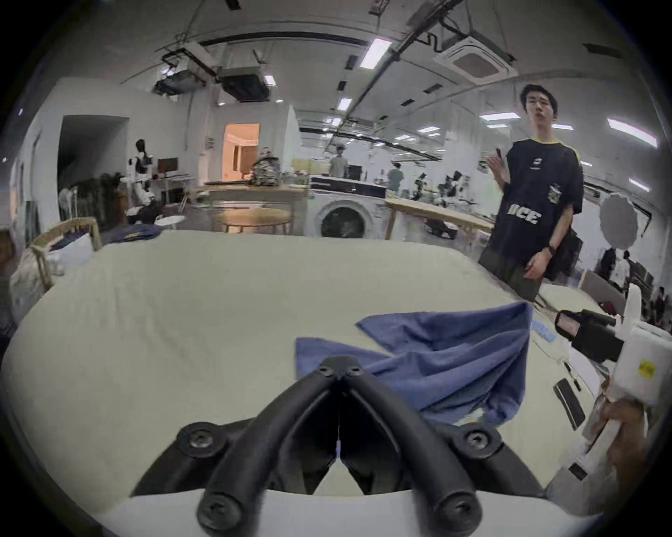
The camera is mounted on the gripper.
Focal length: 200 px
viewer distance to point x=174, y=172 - 361.1 cm
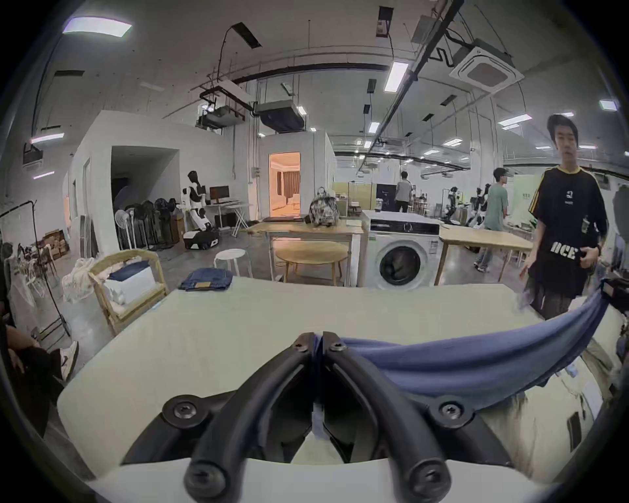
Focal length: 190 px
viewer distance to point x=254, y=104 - 423.5 cm
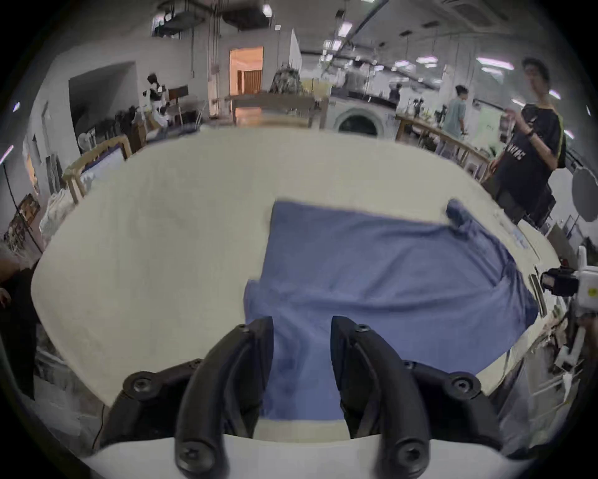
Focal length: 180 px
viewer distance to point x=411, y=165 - 62.8 cm
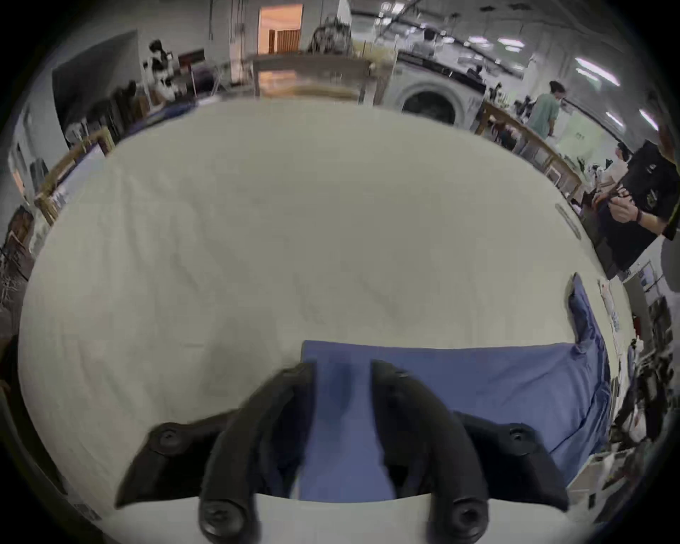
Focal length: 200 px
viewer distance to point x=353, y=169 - 27.4 cm
